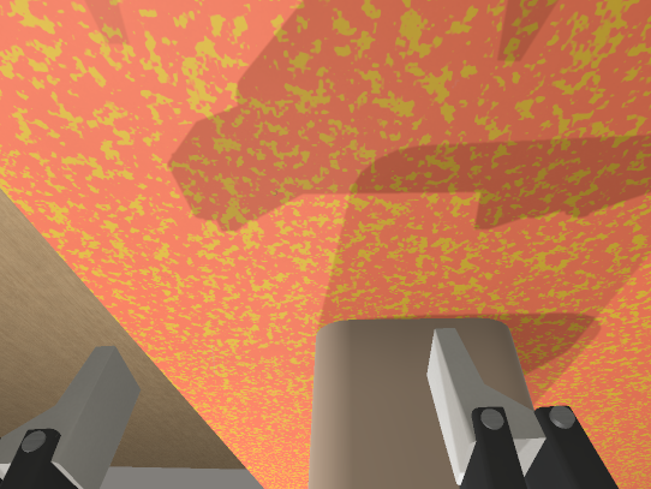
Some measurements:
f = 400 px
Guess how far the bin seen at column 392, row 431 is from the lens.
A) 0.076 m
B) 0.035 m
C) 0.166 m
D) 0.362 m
C
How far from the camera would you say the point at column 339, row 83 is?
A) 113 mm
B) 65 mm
A
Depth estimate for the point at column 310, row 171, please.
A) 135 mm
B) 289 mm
A
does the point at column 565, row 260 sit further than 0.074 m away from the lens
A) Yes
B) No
A
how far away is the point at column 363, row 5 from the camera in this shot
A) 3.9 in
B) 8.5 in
A
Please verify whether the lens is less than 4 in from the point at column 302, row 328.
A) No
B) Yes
A
